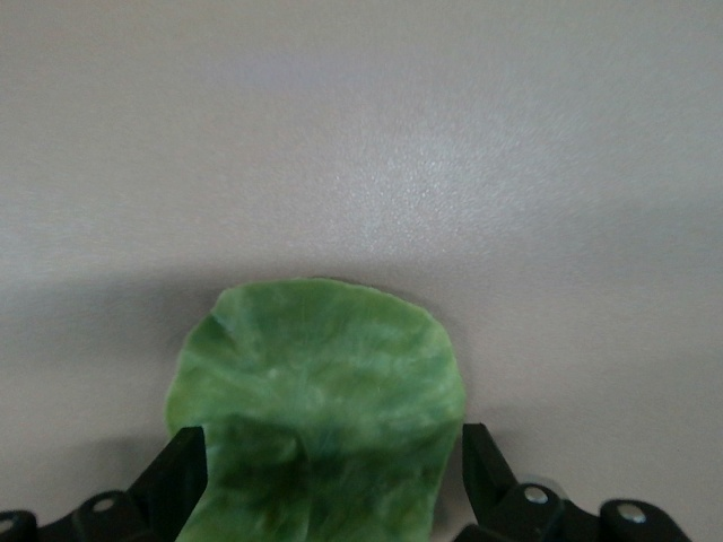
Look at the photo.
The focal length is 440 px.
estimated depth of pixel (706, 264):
14.6 cm.
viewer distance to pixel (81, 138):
14.2 cm.
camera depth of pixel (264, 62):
14.1 cm.
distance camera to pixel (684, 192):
14.4 cm.
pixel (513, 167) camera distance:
14.4 cm.
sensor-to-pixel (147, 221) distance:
14.4 cm.
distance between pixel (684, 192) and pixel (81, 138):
20.0 cm.
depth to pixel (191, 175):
14.3 cm.
